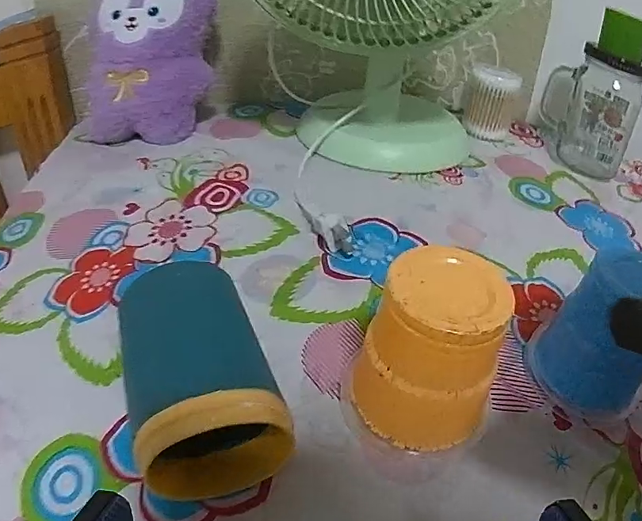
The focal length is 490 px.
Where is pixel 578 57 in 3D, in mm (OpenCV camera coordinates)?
(320, -277, 525)

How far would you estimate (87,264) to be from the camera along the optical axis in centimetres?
32.3

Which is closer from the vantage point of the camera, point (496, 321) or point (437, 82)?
point (496, 321)

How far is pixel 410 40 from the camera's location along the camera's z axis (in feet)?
1.140

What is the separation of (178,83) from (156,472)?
0.380 metres

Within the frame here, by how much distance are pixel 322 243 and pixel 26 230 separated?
0.247 meters

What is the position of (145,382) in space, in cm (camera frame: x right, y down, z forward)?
(-7.1, 4.7, 18.4)

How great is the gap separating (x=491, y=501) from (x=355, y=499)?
0.065m

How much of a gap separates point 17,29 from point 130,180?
25.6cm

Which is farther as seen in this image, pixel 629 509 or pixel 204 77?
pixel 204 77

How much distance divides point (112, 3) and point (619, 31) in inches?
19.53

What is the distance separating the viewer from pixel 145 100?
17.40 inches

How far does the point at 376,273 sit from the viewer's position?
0.321 metres

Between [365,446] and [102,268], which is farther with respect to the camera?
[102,268]

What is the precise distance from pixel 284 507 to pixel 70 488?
0.106 m

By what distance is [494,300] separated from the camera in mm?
185

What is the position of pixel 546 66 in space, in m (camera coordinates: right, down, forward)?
(0.276, -0.258, 0.536)

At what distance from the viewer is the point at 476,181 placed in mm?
433

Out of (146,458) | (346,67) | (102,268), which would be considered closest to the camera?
(146,458)

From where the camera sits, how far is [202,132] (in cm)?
49.3

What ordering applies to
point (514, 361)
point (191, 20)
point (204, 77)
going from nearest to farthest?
1. point (514, 361)
2. point (191, 20)
3. point (204, 77)

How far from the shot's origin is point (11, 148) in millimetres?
552

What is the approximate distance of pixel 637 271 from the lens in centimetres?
20.8
